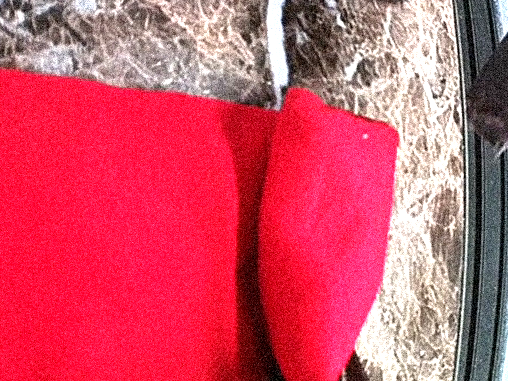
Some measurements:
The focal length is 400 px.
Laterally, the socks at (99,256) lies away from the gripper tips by 3.9 cm to the left.
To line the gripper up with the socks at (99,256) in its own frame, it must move 4.2 cm up.
